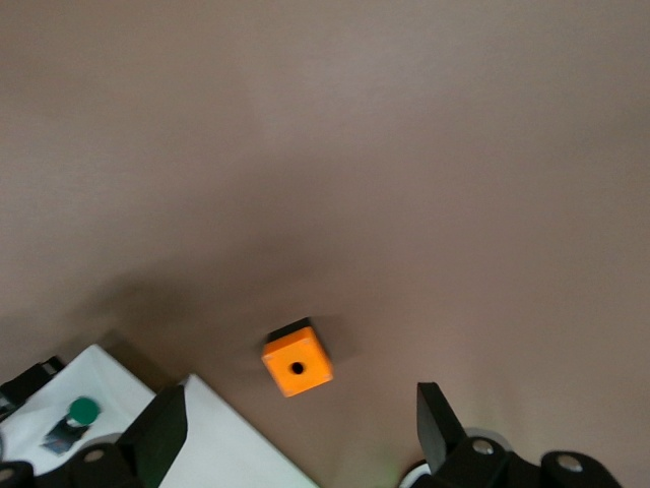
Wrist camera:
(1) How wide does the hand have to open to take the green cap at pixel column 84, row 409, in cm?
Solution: 3.9 centimetres
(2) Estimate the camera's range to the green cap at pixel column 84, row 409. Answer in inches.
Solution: 21.3 inches
